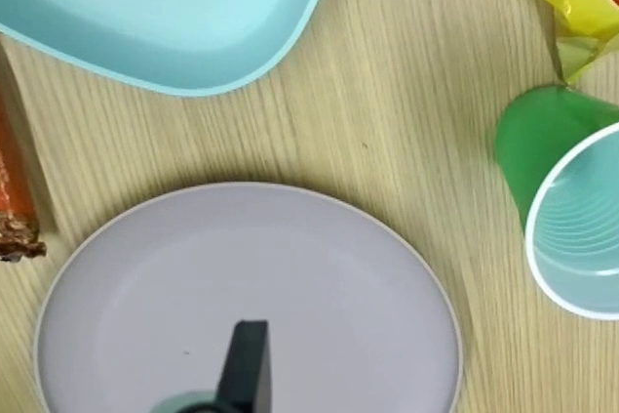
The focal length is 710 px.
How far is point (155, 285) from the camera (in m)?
0.43
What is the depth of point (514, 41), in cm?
37.3
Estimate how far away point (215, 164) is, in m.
0.40
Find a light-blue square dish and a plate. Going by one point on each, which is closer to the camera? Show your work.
Light-blue square dish: at (168, 2), depth ~ 35.7 cm
Plate: at (232, 251), depth ~ 42.0 cm
Comparison: 35.7 < 42.0
Closer: light-blue square dish
